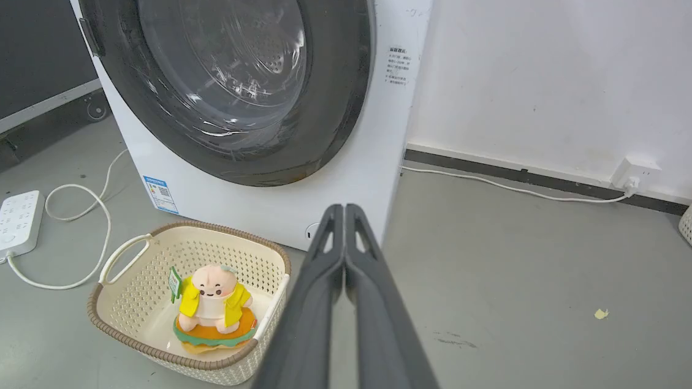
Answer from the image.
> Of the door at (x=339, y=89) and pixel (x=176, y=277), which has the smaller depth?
That would be the door at (x=339, y=89).
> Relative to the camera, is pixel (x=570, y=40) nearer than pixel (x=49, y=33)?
yes
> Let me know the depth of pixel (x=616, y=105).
I'd estimate 82 cm.
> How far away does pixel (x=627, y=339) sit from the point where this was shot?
That's 62 cm.
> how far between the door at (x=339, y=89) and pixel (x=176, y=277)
Roughly 41 cm.
